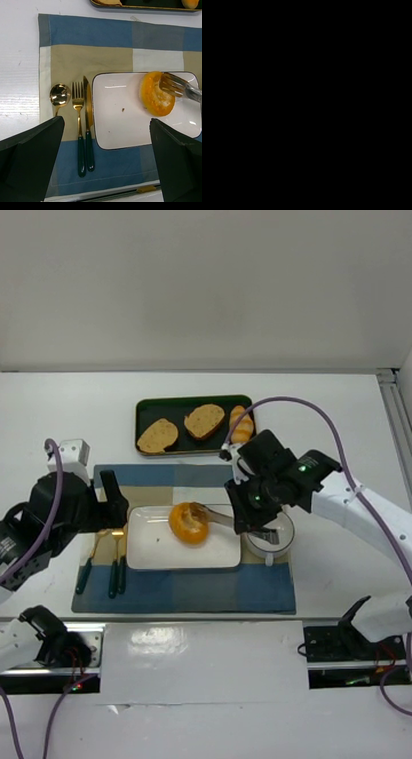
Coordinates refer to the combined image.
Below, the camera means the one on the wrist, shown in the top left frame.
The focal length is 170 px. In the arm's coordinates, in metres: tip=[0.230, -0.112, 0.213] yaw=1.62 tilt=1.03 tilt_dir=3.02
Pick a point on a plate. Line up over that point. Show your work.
Plate: pixel (116, 122)
Where the gripper would land: (83, 121)
Offset right in the picture ≈ 0.068 m
Offset up in the picture ≈ 0.000 m
Picture right, in the arm's axes = (cos(yaw), sin(yaw)) = (cos(1.62), sin(1.62)) = (-0.049, 0.999)
Picture up, in the arm's axes = (-sin(yaw), cos(yaw)) = (-0.999, -0.049)
Move = offset right · picture right + offset up · picture up = 0.068 · (-0.049, 0.999) + 0.000 · (-0.999, -0.049) = (-0.003, 0.068) m
Goal = tip + move = (0.230, -0.112) + (-0.003, 0.068) = (0.227, -0.044) m
Length of the move = √((-0.003)² + 0.068²) = 0.068 m
Lined up already (within 0.02 m)? 0.068 ≥ 0.02, so no
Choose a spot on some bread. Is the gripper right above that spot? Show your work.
Bread: pixel (158, 95)
Where the gripper would land: (83, 121)
Offset right in the picture ≈ 0.143 m
Offset up in the picture ≈ 0.055 m
Picture right, in the arm's axes = (cos(yaw), sin(yaw)) = (cos(1.62), sin(1.62)) = (-0.049, 0.999)
Picture up, in the arm's axes = (-sin(yaw), cos(yaw)) = (-0.999, -0.049)
Move = offset right · picture right + offset up · picture up = 0.143 · (-0.049, 0.999) + 0.055 · (-0.999, -0.049) = (-0.062, 0.140) m
Goal = tip + move = (0.230, -0.112) + (-0.062, 0.140) = (0.168, 0.028) m
Length of the move = √((-0.062)² + 0.140²) = 0.153 m
Lined up (within 0.02 m)? 0.153 ≥ 0.02, so no
